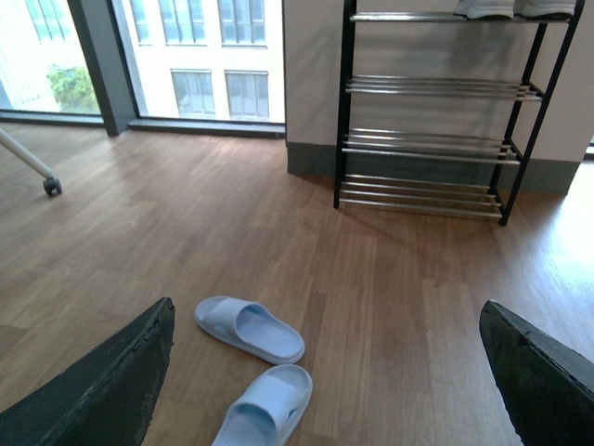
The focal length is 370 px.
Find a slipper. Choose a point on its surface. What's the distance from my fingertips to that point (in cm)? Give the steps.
Where the fingertips would meet: at (326, 310), depth ≈ 10.0 cm
Slipper: at (249, 329), depth ≈ 72.3 cm
Forward = object depth − fingertip depth = 72.3 − 10.0 = 62.3 cm
Right of the fingertips ≈ -10.2 cm
Down from the fingertips ≈ 17.7 cm
Straight-line distance = √(forward² + right² + down²) = √(62.3² + (-10.2)² + 17.7²) = 65.6 cm
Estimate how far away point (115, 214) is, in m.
1.09
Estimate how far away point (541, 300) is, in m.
0.81
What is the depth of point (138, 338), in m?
0.08
